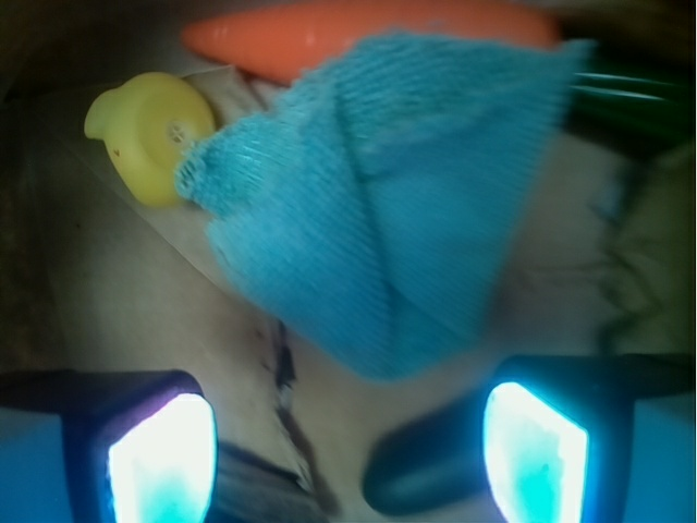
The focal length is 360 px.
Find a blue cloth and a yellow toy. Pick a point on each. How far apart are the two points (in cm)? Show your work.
Blue cloth: at (381, 195), depth ~ 9.0 cm
Yellow toy: at (154, 130), depth ~ 8.3 cm
Gap across the image ~ 5.6 cm
Depth gap = 9.0 - 8.3 = 0.7 cm
Total distance = sqrt(gap across the image**2 + depth gap**2) = sqrt(5.6**2 + 0.7**2) = 5.6 cm
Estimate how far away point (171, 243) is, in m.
0.116
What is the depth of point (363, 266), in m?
0.092
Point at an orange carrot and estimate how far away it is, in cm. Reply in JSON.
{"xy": [326, 38], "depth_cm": 8.1}
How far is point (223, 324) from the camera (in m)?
0.119
